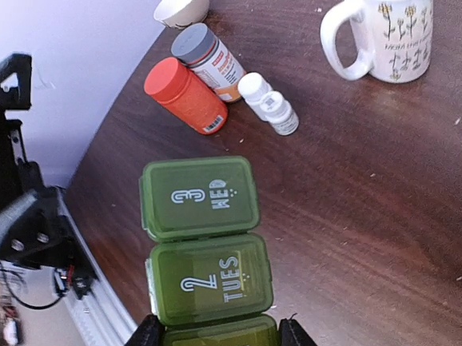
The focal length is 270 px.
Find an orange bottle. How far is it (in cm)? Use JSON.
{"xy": [171, 84], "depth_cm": 26.9}
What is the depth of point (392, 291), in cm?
19.4
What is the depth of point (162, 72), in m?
0.280
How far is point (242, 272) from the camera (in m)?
0.087
